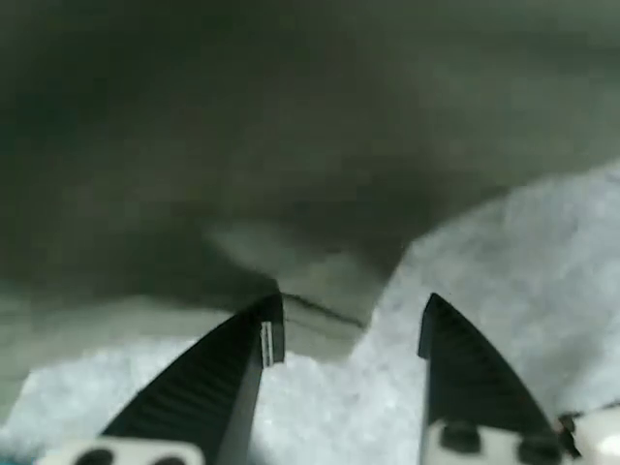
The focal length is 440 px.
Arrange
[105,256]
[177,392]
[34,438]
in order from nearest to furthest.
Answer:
[177,392]
[105,256]
[34,438]

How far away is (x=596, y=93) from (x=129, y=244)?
12.8cm

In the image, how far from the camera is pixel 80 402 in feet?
0.445

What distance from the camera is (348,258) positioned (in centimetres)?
12.8

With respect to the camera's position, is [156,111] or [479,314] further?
[479,314]

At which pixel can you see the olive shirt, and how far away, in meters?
(291, 173), 0.110 meters

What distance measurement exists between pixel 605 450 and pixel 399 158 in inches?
7.36

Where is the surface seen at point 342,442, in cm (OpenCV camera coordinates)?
(1.4, 8.5, 17.8)

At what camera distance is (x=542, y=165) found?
4.90 inches

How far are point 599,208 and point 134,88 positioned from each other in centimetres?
13.8

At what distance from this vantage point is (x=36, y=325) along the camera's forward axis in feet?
0.388

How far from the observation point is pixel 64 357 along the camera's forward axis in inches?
4.92

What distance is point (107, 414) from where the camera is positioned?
14.2 centimetres

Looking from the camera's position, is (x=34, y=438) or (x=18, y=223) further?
(x=34, y=438)

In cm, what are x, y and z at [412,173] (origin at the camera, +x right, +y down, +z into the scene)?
(2.8, -1.6, 11.7)

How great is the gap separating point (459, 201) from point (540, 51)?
0.137ft

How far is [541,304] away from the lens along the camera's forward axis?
15.8cm

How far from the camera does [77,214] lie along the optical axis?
105mm
